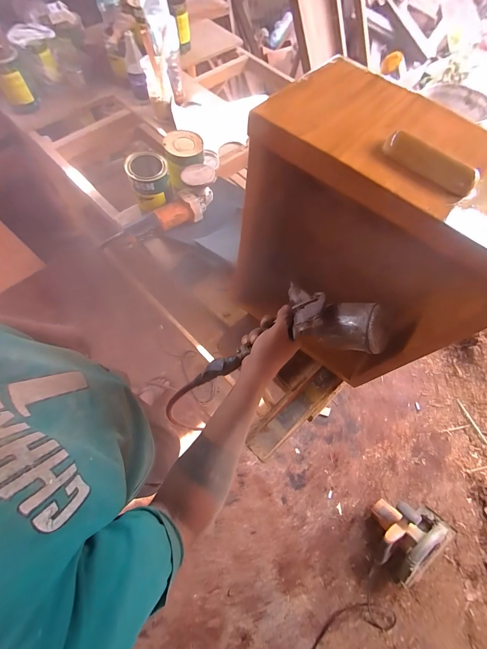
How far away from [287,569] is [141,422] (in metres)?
1.001

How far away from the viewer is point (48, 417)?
0.948 feet

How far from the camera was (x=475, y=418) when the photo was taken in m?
1.250

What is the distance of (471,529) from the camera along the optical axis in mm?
1008

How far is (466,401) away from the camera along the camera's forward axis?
1303 mm

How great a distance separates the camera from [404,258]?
459 mm

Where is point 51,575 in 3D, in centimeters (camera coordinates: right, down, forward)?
(-14.3, 18.9, 18.4)

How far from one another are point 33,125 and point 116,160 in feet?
2.842

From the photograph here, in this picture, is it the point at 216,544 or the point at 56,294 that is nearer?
the point at 216,544

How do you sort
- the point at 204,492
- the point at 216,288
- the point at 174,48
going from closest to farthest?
the point at 204,492, the point at 216,288, the point at 174,48

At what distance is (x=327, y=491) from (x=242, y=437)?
107.0 cm

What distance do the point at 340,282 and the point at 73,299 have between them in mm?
1762

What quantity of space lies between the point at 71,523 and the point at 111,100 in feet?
4.465

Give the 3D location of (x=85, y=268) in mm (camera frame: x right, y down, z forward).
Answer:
(-1033, -340, 1827)

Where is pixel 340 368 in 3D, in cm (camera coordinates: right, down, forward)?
(19.7, 9.5, 53.5)

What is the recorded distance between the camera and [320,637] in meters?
0.875

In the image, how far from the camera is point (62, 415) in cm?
30.7

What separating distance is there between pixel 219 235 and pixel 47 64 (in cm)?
91.3

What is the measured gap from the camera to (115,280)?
1.873 meters

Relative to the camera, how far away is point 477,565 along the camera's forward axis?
0.951m

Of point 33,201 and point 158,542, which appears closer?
point 158,542

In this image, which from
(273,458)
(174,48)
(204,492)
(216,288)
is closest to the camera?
(204,492)
